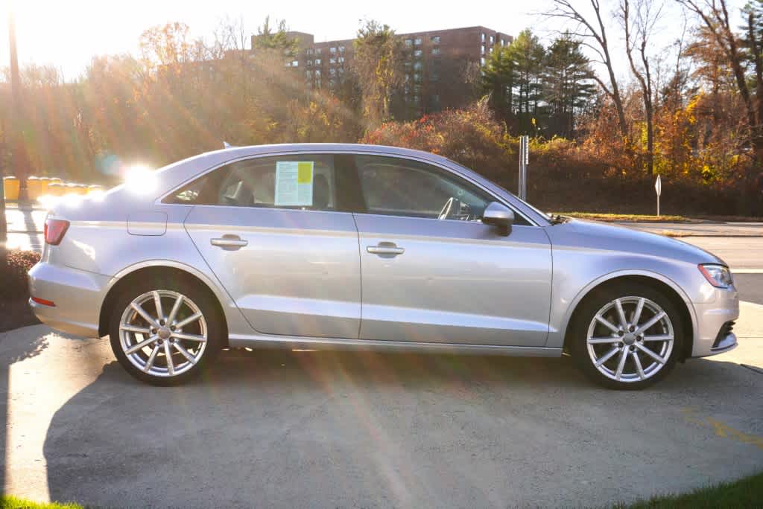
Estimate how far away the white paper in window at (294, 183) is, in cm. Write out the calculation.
Edge pixels: (294, 161), (294, 206)
Real span ≈ 31.7 cm
Apparent span = 206 - 161 = 45 px
Focal length ≈ 750 px
Distance from the camera = focal length × real span / apparent span = 750 × 31.7 / 45 = 528.3 cm
